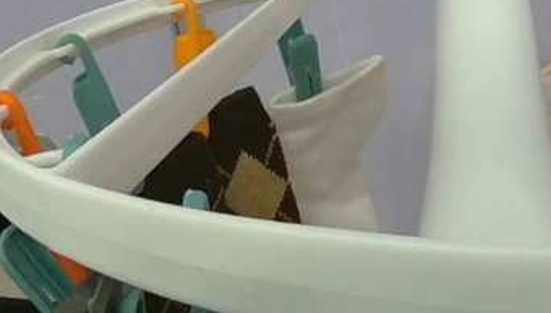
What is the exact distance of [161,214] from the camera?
117mm

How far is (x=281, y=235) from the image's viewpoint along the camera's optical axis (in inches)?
4.22

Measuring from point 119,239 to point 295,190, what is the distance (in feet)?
0.52

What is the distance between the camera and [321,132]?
0.28 meters

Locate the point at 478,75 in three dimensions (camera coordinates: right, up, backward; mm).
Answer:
(55, 22, -207)

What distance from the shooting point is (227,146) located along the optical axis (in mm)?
246

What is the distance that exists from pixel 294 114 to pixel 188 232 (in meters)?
0.16

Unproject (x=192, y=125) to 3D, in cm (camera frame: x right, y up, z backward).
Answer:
(-2.6, 0.9, -21.6)

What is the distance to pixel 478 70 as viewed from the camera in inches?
8.16

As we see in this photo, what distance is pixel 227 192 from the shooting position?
24.3cm

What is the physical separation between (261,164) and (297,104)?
32mm

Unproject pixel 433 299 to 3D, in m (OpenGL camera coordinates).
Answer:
(0.021, -0.020, -0.101)

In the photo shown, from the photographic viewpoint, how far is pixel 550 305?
98 mm

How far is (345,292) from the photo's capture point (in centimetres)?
10.4

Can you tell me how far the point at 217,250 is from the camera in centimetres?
11.1
